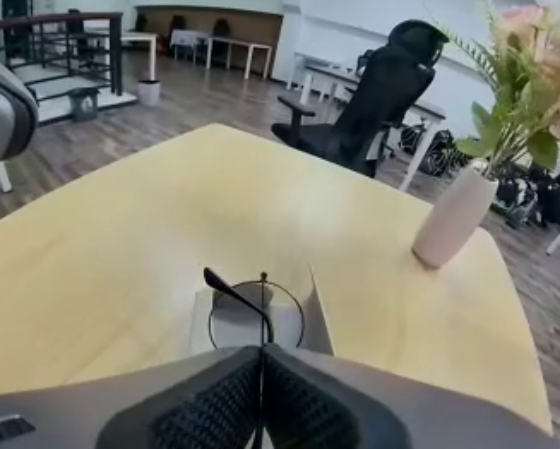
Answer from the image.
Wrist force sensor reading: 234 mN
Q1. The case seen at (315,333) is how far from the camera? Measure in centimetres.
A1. 19.1 cm

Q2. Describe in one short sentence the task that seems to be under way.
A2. The gripper seems to be putting a pair of glasses into a case or taking them out.

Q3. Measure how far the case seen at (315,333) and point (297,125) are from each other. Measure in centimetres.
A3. 123.3 cm

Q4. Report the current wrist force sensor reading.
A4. 234 mN

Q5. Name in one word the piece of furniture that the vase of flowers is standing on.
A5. Table

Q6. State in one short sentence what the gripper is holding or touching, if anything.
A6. The gripper appears to be holding a pair of thin black-framed glasses.

